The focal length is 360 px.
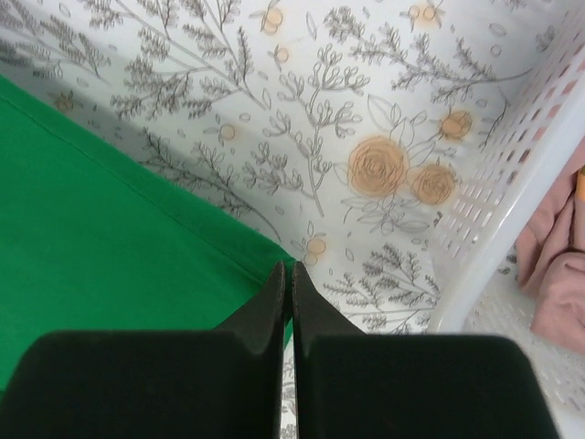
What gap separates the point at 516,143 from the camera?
0.169 meters

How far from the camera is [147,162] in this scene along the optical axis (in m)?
0.221

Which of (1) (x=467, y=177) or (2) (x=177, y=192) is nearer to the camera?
(2) (x=177, y=192)

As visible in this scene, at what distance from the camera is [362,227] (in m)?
0.243

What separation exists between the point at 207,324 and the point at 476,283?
0.456 ft

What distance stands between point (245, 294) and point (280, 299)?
9.5 centimetres

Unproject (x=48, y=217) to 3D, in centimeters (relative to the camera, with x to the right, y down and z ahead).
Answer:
(-12.5, -0.3, 18.2)

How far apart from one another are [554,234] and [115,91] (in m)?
0.285

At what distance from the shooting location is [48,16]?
19.5 centimetres

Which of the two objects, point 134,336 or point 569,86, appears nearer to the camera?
point 134,336

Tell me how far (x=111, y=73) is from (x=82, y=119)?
0.033 metres

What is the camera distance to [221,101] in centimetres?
21.3

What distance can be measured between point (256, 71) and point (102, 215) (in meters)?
0.117

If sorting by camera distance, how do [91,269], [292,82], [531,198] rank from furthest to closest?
[292,82]
[91,269]
[531,198]

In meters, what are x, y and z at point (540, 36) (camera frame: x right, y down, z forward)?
(0.149, -0.113, 0.214)

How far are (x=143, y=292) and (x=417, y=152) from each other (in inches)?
7.28

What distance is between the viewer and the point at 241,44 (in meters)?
0.205

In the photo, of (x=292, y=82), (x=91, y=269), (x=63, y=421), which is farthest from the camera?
(x=292, y=82)

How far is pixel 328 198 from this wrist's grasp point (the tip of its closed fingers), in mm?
96

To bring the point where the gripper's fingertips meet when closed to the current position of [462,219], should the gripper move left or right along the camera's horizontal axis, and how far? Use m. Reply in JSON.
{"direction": "right", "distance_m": 0.094}

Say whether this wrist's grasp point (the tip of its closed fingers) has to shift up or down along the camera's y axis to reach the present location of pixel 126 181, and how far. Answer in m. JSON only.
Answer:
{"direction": "up", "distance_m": 0.040}

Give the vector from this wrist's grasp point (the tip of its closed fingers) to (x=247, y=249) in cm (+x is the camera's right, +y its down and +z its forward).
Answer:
(-2.2, -0.6, 3.5)

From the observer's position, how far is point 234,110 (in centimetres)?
21.5

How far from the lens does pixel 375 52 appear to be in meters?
0.211

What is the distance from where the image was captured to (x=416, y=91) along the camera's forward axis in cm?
21.9

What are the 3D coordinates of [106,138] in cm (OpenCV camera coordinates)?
(-11.2, -5.1, 21.4)

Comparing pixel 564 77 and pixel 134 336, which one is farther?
pixel 564 77
